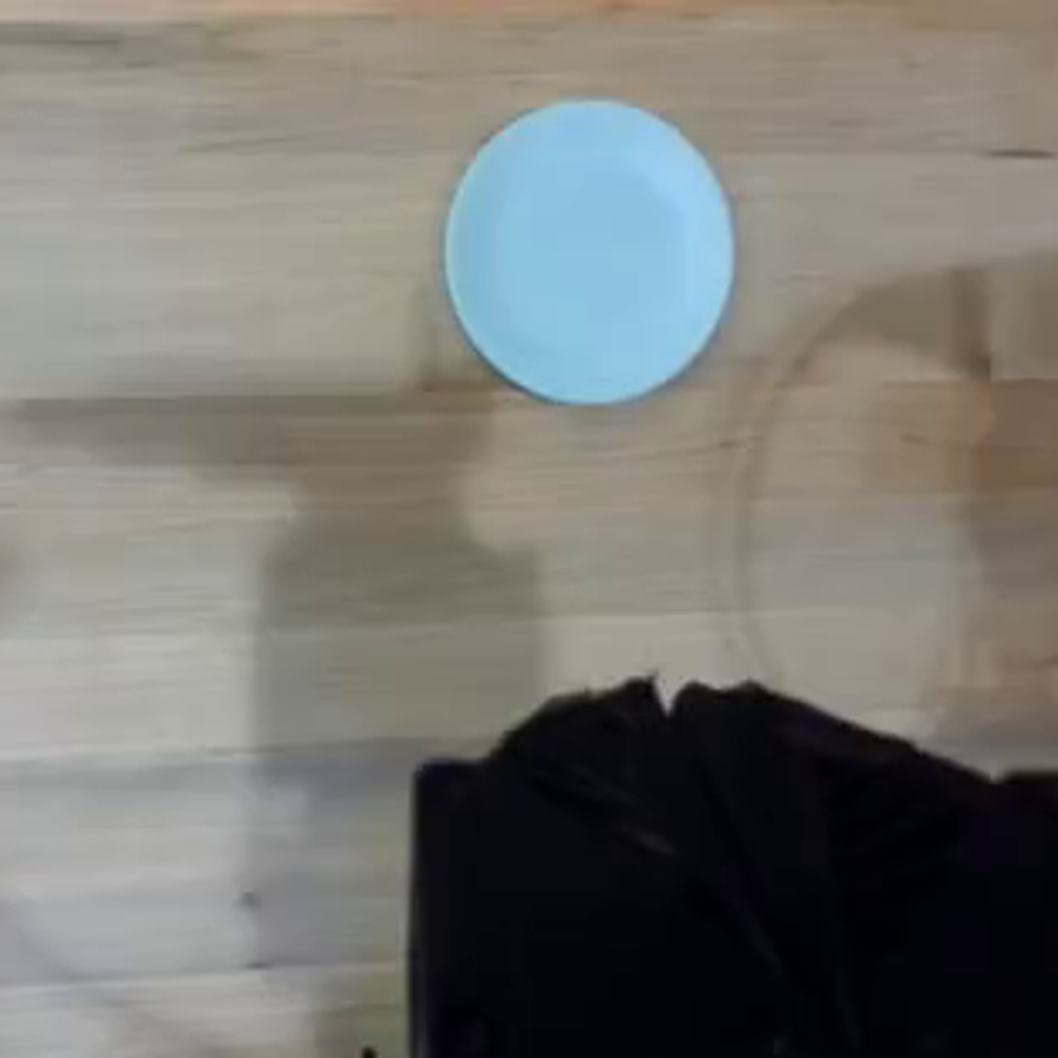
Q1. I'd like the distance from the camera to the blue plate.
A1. approximately 480 mm

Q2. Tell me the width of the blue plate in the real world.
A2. approximately 116 mm

